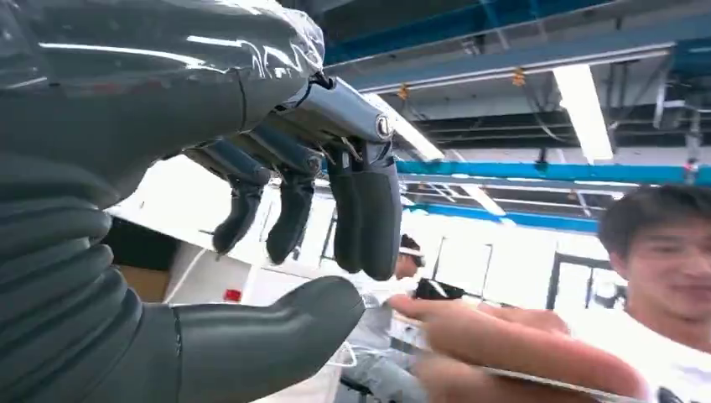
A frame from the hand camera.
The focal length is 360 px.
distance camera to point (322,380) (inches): 20.8
